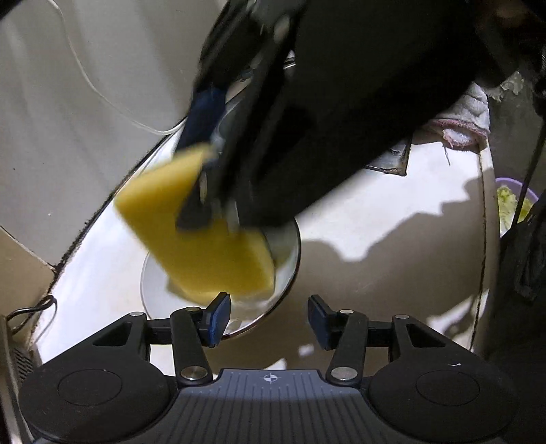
Given the spot at pixel [263, 334] and the spot at pixel [77, 277], the farther one from the lens is the spot at pixel [77, 277].
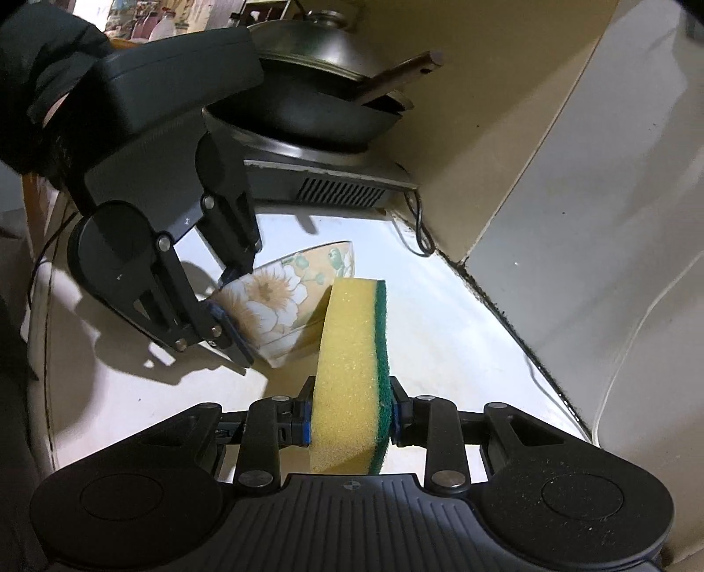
Given the spot at pixel [217, 109] and the spot at pixel [224, 170], the farther one from the lens is the spot at pixel [217, 109].
